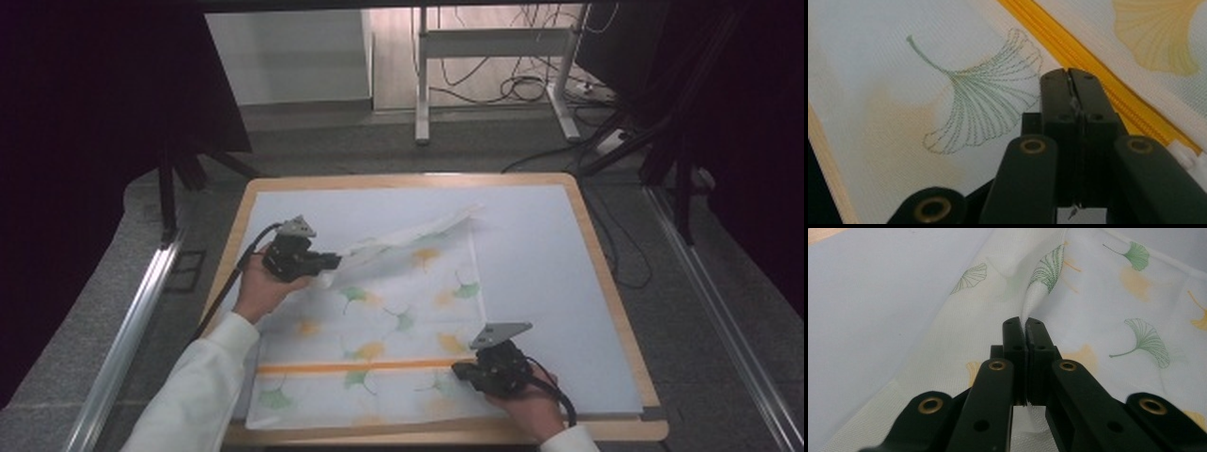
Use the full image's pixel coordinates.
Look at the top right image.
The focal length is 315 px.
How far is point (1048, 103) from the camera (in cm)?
8.1
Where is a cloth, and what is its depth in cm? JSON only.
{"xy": [951, 49], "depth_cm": 12.6}
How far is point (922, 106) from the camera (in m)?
0.118
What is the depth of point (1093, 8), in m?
0.122
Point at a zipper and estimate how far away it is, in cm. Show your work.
Pixel: (1023, 13)
Edge pixels: (1038, 41), (1056, 20)
Span in pixels = sqrt((1056 - 1038)**2 + (41 - 20)**2) = 28 px
Physical span ~ 1.1 cm
Depth = focal length * physical span / span in pixels = 315 * 1.1 / 28 = 12.4 cm
